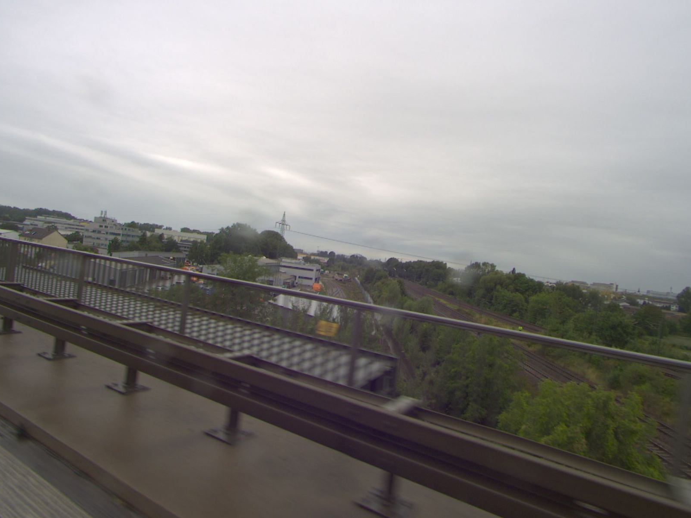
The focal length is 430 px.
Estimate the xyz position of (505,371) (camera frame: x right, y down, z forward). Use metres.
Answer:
(17.64, 11.86, 46.69)

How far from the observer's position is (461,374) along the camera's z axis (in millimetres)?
48065

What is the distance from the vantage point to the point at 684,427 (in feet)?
136

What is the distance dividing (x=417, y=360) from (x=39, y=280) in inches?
2512

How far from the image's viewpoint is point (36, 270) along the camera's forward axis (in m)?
6.76

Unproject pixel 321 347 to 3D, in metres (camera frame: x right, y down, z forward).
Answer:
(-1.31, 4.81, 23.87)

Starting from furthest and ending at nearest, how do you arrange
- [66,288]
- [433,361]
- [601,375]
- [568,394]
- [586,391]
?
[433,361]
[601,375]
[568,394]
[586,391]
[66,288]

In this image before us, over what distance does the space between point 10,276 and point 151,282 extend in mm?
3904

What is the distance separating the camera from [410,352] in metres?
78.5

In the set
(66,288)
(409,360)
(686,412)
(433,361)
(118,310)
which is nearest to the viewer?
(66,288)

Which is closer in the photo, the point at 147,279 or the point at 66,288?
the point at 147,279

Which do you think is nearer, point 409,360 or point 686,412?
point 686,412

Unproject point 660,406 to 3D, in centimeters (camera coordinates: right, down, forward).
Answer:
(3416, 1537, 4593)

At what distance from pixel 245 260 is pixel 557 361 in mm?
54764

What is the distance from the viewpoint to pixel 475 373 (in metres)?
45.2

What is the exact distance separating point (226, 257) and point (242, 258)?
59.8 inches

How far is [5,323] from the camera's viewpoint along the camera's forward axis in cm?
517

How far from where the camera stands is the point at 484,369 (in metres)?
45.1

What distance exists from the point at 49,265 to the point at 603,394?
30.1 metres

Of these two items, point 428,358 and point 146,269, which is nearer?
point 146,269

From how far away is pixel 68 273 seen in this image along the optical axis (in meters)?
6.29

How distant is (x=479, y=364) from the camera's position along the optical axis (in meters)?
46.4

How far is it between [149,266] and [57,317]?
1.46 meters
